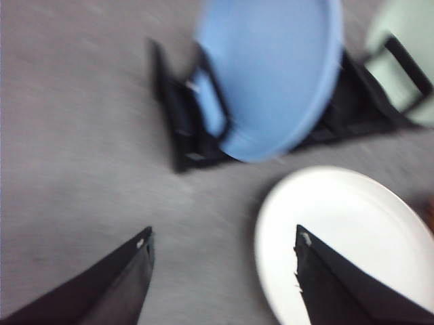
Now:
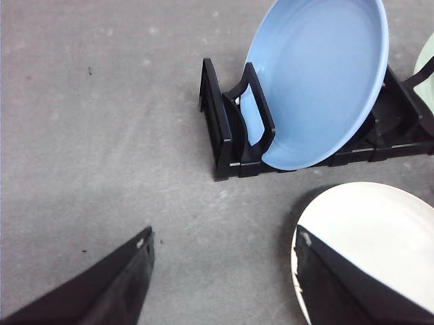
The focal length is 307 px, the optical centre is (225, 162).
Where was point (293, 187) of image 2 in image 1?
[256, 176]
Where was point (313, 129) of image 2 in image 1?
[274, 118]
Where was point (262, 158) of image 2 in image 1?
[224, 149]
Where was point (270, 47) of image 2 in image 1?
[226, 30]
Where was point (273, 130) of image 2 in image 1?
[233, 120]
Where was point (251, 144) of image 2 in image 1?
[212, 135]
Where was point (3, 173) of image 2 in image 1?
out of view
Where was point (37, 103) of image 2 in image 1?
out of view
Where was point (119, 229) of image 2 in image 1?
[73, 236]
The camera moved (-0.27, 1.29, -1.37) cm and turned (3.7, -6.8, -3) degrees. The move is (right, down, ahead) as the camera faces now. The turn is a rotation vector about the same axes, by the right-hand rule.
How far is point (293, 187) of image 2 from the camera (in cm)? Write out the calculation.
In image 1: (256, 176)
Lens distortion: small
Corrected for the turn = (256, 176) rotated by (-3.7, 6.8, 3) degrees = (292, 199)
Parallax in y = 199 − 187 = 12 px
Pixels from centre = 199 − 162 = 37 px
Depth = (focal length × move down − pixels from centre × move ahead) / parallax = (307 × 1.29 − 37 × (-1.37)) / 12 = (396.03 − (-50.69)) / 12 = 446.72 / 12 = 37.2 cm
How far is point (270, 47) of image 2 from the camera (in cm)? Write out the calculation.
In image 1: (226, 30)
Lens distortion: small
Corrected for the turn = (226, 30) rotated by (-3.7, 6.8, 3) degrees = (268, 53)
Parallax in y = 53 − 47 = 6 px, too small to triangulate
Depth by eye ≈ 38.7 cm
